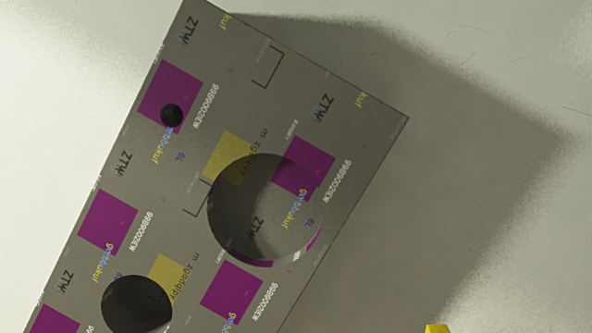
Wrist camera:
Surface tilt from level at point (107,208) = 0°
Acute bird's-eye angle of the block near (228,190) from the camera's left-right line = 61°
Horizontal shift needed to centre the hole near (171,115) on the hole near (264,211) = 5.1 cm
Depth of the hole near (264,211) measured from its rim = 1.0 cm
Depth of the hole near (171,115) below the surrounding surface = 1.4 cm
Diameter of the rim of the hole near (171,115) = 0.9 cm
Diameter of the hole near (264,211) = 4.6 cm
